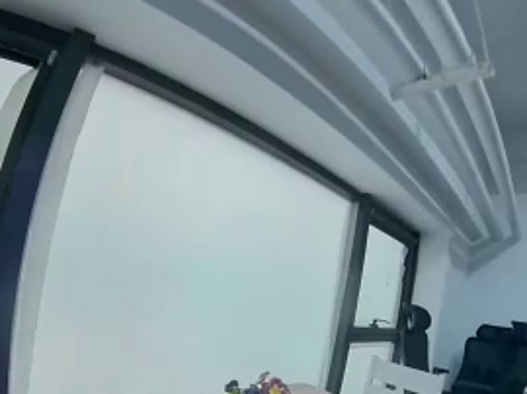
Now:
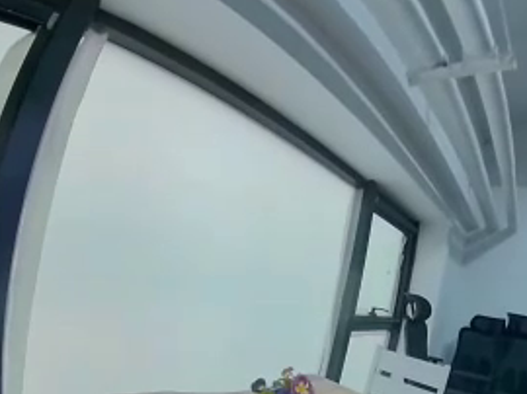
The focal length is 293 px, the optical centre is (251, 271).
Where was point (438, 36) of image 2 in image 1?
[415, 50]
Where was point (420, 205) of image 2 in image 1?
[418, 216]
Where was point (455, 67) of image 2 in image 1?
[435, 78]
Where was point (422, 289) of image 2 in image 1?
[423, 300]
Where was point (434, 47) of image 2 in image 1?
[413, 61]
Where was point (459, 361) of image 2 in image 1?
[466, 372]
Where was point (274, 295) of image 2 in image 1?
[270, 307]
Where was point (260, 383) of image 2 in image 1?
[233, 384]
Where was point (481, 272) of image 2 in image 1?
[485, 281]
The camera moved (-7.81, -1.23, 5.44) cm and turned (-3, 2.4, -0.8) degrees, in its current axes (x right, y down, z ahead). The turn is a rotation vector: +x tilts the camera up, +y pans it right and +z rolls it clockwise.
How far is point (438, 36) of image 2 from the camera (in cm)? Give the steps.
In image 1: (415, 50)
Lens distortion: too large to triangulate
Estimated depth ≈ 77.4 cm
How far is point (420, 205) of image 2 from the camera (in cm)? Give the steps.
In image 1: (418, 216)
Lens distortion: too large to triangulate
Estimated depth ≈ 185.7 cm
